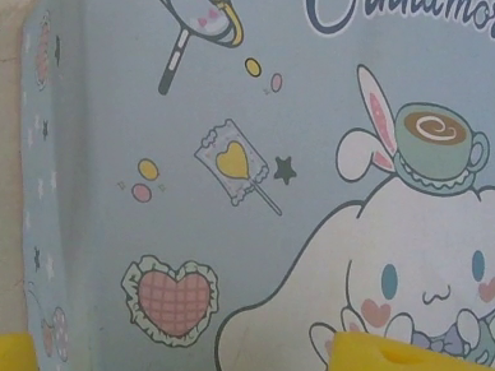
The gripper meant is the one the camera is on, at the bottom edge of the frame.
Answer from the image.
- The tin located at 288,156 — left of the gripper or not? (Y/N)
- N
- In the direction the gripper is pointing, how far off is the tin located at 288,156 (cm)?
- About 2.7 centimeters along the axis.
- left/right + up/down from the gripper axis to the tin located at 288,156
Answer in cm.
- The gripper should go 2.2 centimeters to the right and 2.9 centimeters up.
